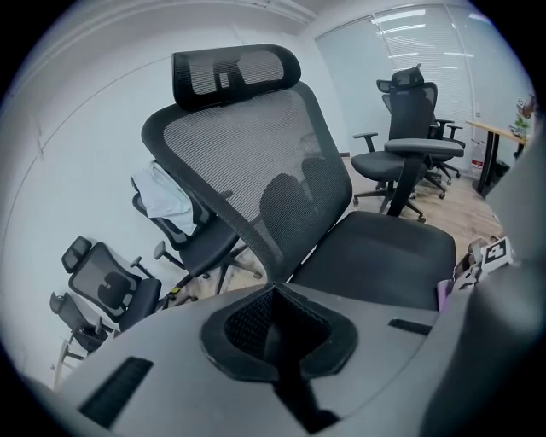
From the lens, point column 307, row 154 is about 35 cm away.
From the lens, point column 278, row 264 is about 31 cm away.
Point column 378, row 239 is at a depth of 37 cm.
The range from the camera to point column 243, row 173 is 28 cm.
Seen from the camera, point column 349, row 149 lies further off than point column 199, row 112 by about 184 cm.
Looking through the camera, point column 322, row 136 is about 37 cm away.
